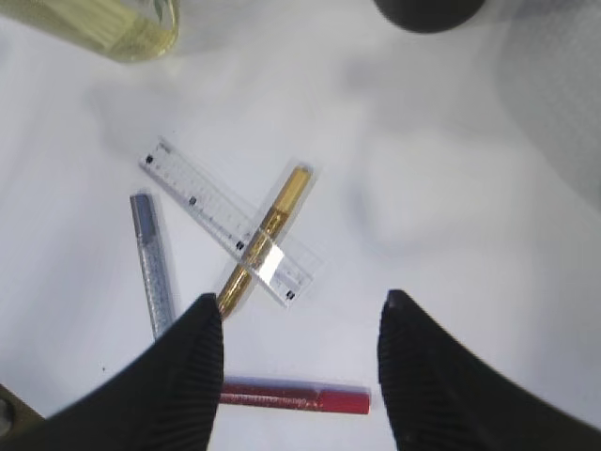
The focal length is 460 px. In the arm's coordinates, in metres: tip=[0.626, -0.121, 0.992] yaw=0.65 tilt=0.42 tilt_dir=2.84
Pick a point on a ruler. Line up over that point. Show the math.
Ruler: pixel (278, 272)
Going straight down, the gripper lands at: (366, 219)
Gap right in the image ≈ -0.062 m
Gap up in the image ≈ -0.039 m
Image right, in the arm's axes = (cos(yaw), sin(yaw)) = (cos(0.65), sin(0.65)) = (0.796, 0.605)
Image up, in the arm's axes = (-sin(yaw), cos(yaw)) = (-0.605, 0.796)
Move = gap right × image right + gap up × image up = -0.062 × (0.796, 0.605) + (-0.039) × (-0.605, 0.796) = (-0.026, -0.069) m
New position = tip + move = (0.626, -0.121) + (-0.026, -0.069) = (0.600, -0.190) m
Length of the move = √((-0.026)² + (-0.069)²) = 0.074 m
Lined up before the move (within 0.02 m)? 0.074 ≥ 0.02, so no
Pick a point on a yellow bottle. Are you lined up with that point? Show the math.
Yellow bottle: pixel (126, 30)
Going straight down, the gripper lands at: (366, 219)
Gap right in the image ≈ -0.153 m
Gap up in the image ≈ 0.125 m
Image right, in the arm's axes = (cos(yaw), sin(yaw)) = (cos(0.65), sin(0.65)) = (0.796, 0.605)
Image up, in the arm's axes = (-sin(yaw), cos(yaw)) = (-0.605, 0.796)
Move = gap right × image right + gap up × image up = -0.153 × (0.796, 0.605) + 0.125 × (-0.605, 0.796) = (-0.197, 0.007) m
New position = tip + move = (0.626, -0.121) + (-0.197, 0.007) = (0.429, -0.114) m
Length of the move = √((-0.197)² + 0.007²) = 0.197 m
Lined up (within 0.02 m)? 0.197 ≥ 0.02, so no
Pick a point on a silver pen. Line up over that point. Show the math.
Silver pen: pixel (151, 253)
Going straight down, the gripper lands at: (366, 219)
Gap right in the image ≈ -0.156 m
Gap up in the image ≈ -0.027 m
Image right, in the arm's axes = (cos(yaw), sin(yaw)) = (cos(0.65), sin(0.65)) = (0.796, 0.605)
Image up, in the arm's axes = (-sin(yaw), cos(yaw)) = (-0.605, 0.796)
Move = gap right × image right + gap up × image up = -0.156 × (0.796, 0.605) + (-0.027) × (-0.605, 0.796) = (-0.108, -0.116) m
New position = tip + move = (0.626, -0.121) + (-0.108, -0.116) = (0.518, -0.237) m
Length of the move = √((-0.108)² + (-0.116)²) = 0.158 m
Lined up before the move (within 0.02 m)? 0.158 ≥ 0.02, so no
